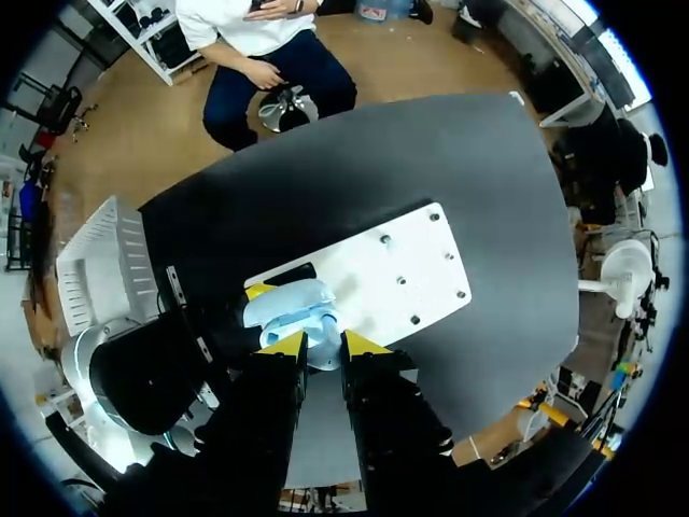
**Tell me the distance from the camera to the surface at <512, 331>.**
11.9 inches.

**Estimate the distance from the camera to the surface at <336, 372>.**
11.8 inches.

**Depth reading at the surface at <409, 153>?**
12.1 inches.

